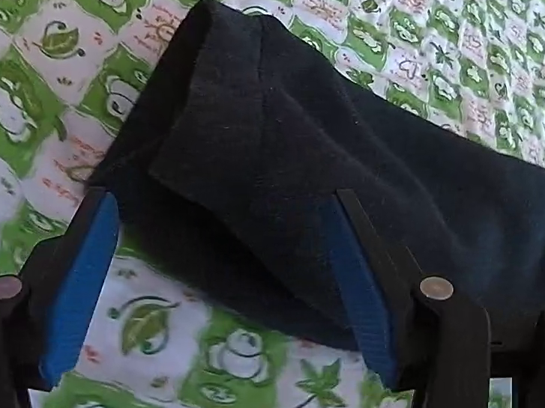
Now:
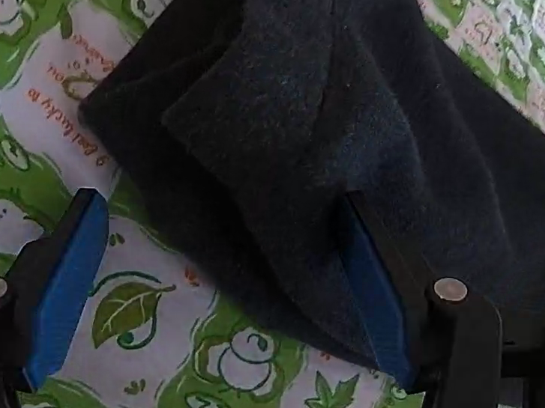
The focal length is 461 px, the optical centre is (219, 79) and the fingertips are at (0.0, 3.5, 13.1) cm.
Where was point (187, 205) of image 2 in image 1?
[174, 241]
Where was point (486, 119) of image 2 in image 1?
[412, 144]
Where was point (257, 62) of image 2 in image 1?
[206, 118]
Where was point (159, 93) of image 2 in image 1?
[142, 160]
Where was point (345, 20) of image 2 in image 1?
[271, 83]
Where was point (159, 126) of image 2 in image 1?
[147, 177]
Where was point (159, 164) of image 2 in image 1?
[152, 214]
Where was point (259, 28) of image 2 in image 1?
[203, 96]
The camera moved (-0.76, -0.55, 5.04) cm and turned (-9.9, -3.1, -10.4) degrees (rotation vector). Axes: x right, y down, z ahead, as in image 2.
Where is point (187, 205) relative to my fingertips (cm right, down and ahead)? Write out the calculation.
Match in image 1: (174, 241)
Lens distortion: too large to triangulate
Estimated depth ≈ 11.9 cm
Right of the camera ≈ -0.9 cm
Down from the camera ≈ 3.4 cm
From the fingertips = (right, down, depth) - fingertips = (-0.9, 3.4, 11.9) - (0.0, 3.5, 13.1) = (-0.9, -0.1, -1.2) cm
Would the fingertips close on that exact spot? yes
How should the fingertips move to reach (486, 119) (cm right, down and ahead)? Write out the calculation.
Match in image 1: (412, 144)
Lens distortion: too large to triangulate
Estimated depth ≈ 17.7 cm
Right of the camera ≈ 11.7 cm
Down from the camera ≈ 1.8 cm
From the fingertips = (right, down, depth) - fingertips = (11.7, 1.8, 17.7) - (0.0, 3.5, 13.1) = (11.7, -1.7, 4.6) cm
Would the fingertips close on that exact spot? no
